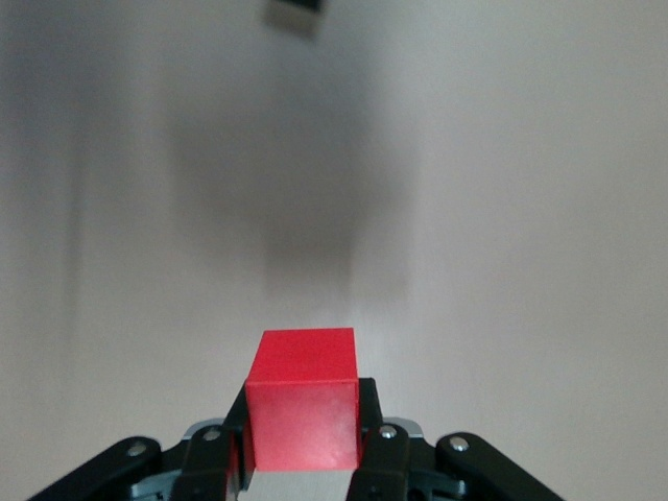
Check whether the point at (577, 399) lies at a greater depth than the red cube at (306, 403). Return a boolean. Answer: true
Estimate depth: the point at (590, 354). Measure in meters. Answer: Depth: 0.251 m.
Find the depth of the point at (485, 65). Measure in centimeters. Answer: It's roughly 24.0 cm from the lens.
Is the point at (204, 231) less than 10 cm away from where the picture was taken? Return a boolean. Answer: false
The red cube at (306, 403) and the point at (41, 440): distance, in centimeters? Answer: Close to 21.6 cm.
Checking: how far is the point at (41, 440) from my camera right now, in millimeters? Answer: The point at (41, 440) sits about 243 mm away.
